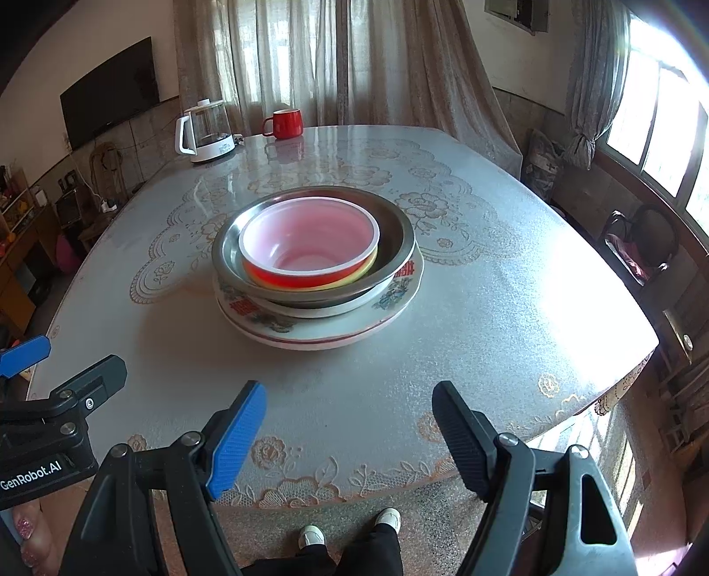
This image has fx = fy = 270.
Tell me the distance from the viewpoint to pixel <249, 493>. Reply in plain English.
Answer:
I'd say 14.4cm.
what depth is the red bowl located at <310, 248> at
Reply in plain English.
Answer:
24.9cm, roughly.
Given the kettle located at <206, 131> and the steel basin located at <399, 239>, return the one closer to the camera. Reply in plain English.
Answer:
The steel basin is closest.
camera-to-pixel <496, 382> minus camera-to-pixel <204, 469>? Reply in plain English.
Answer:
Around 13.5cm deeper.
